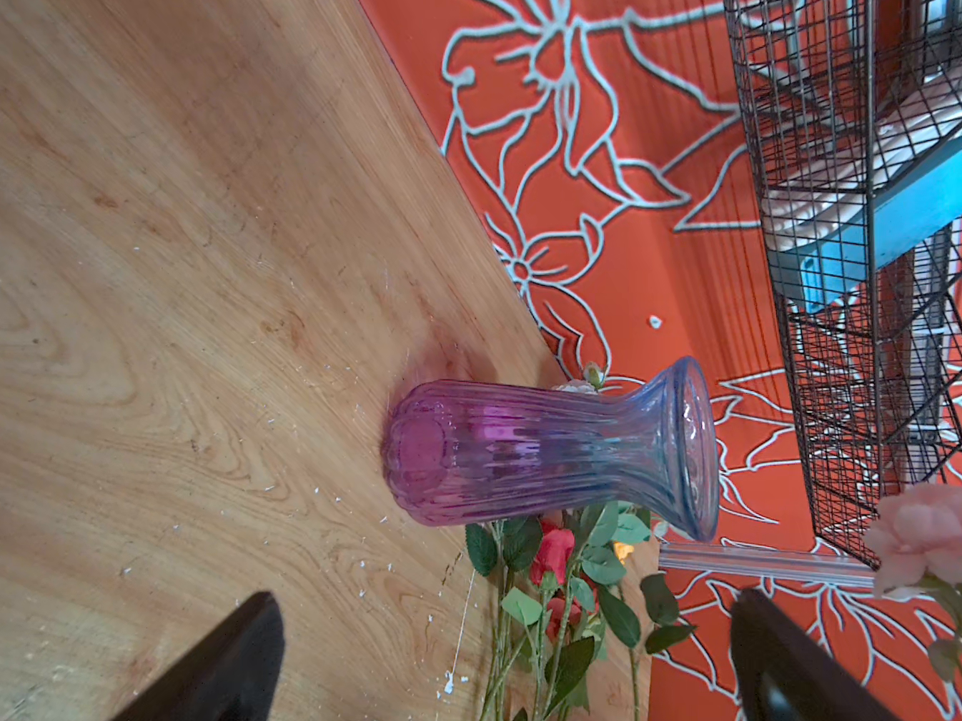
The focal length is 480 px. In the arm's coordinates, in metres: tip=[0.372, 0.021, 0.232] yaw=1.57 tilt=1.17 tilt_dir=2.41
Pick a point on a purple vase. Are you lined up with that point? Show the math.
Purple vase: pixel (489, 452)
Going straight down, the gripper lands at: (60, 555)
Gap right in the image ≈ 0.182 m
Gap up in the image ≈ 0.046 m
Image right, in the arm's axes = (cos(yaw), sin(yaw)) = (cos(1.57), sin(1.57)) = (0.001, 1.000)
Image up, in the arm's axes = (-sin(yaw), cos(yaw)) = (-1.000, 0.001)
Move = gap right × image right + gap up × image up = 0.182 × (0.001, 1.000) + 0.046 × (-1.000, 0.001) = (-0.046, 0.182) m
Goal = tip + move = (0.372, 0.021) + (-0.046, 0.182) = (0.326, 0.203) m
Length of the move = √((-0.046)² + 0.182²) = 0.188 m
Lined up (within 0.02 m)? 0.188 ≥ 0.02, so no
